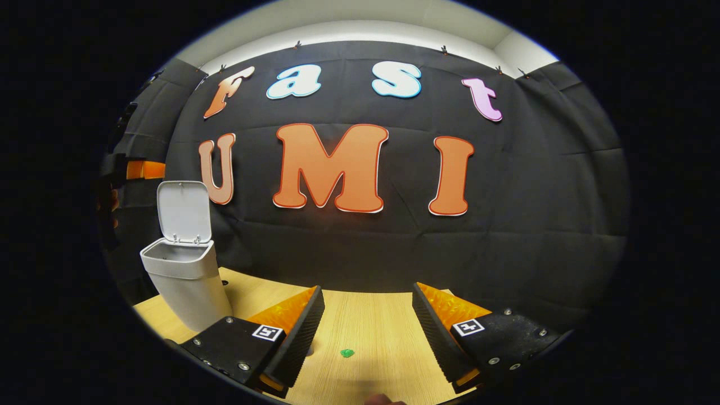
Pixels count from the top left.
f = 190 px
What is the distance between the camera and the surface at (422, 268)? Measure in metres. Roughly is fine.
0.57 m
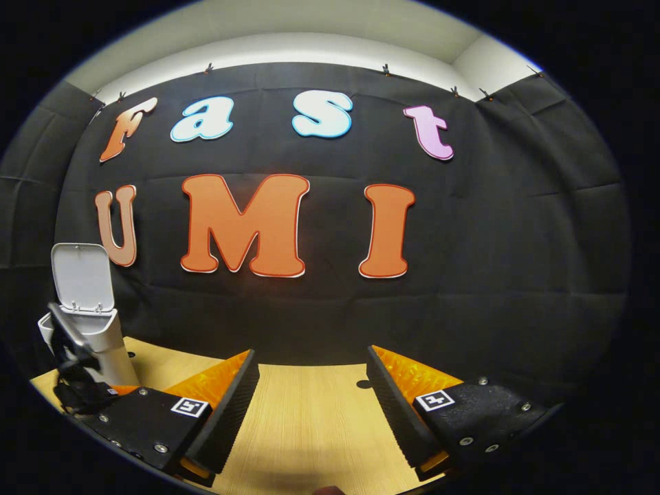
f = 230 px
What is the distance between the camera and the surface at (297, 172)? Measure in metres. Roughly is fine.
0.55 m
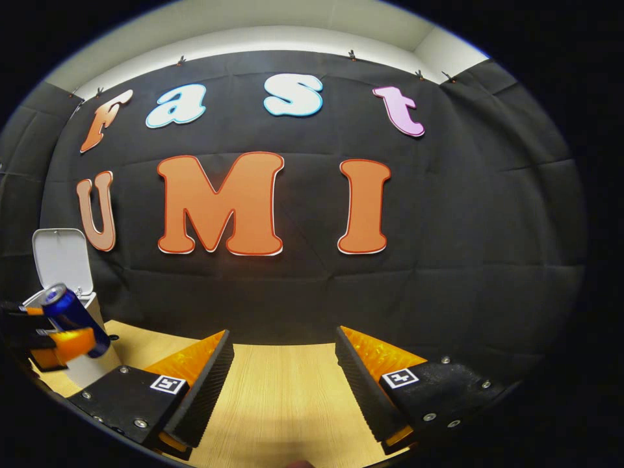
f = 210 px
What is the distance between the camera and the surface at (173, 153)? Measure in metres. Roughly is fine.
0.45 m
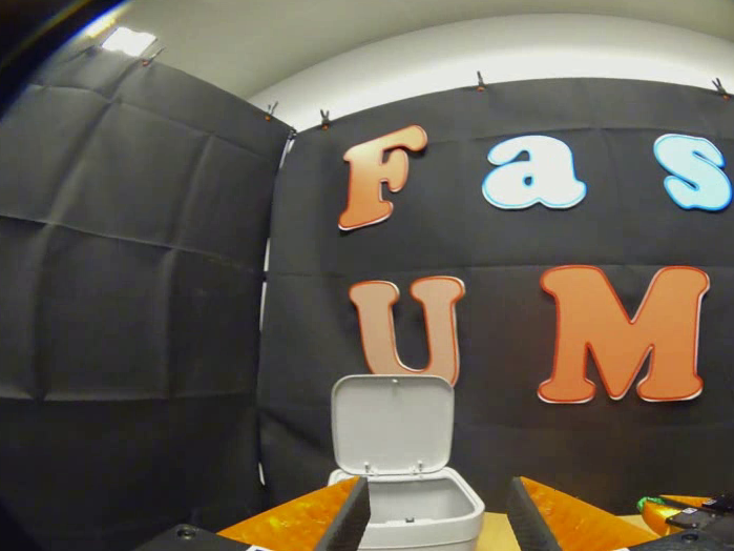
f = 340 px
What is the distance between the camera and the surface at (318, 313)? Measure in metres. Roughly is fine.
1.05 m
